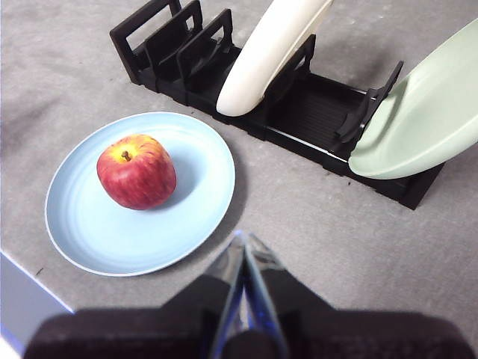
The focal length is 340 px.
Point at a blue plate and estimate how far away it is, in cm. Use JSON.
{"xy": [107, 238], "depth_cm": 34.2}
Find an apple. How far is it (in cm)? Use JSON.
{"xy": [135, 168], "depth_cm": 30.8}
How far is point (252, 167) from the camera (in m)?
0.383
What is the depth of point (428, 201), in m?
0.341
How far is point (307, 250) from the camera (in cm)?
32.4
